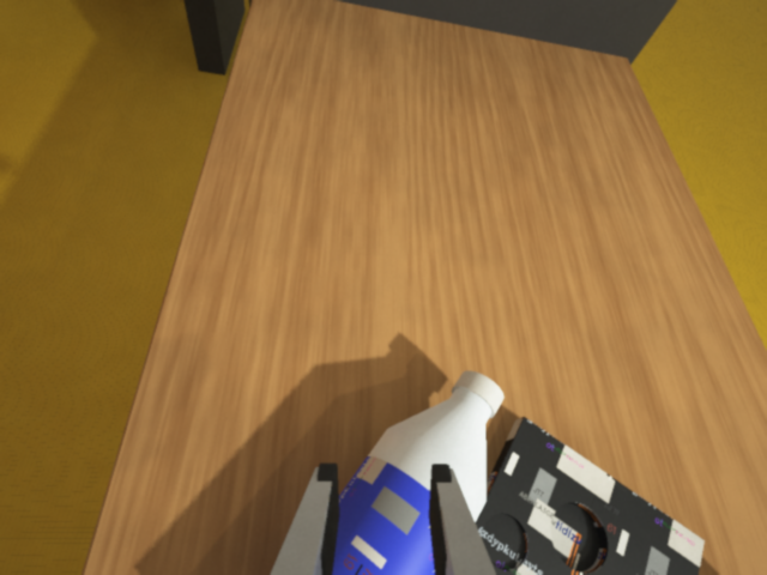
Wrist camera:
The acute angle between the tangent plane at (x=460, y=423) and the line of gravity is 62 deg.
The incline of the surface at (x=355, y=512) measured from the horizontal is 46 deg.
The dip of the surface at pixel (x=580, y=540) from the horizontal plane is 0 deg.
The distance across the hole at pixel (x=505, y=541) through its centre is 29 millimeters.
